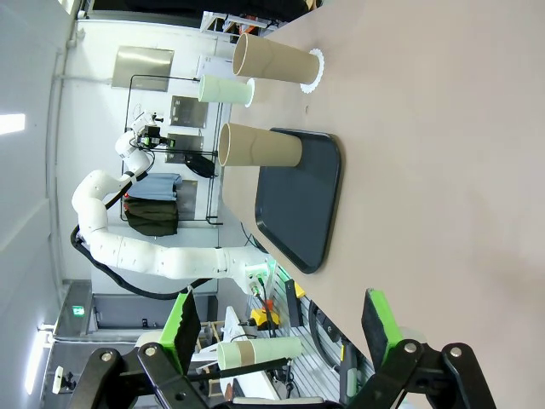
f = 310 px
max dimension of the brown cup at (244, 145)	17 cm.
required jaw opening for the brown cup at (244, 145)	7 cm.
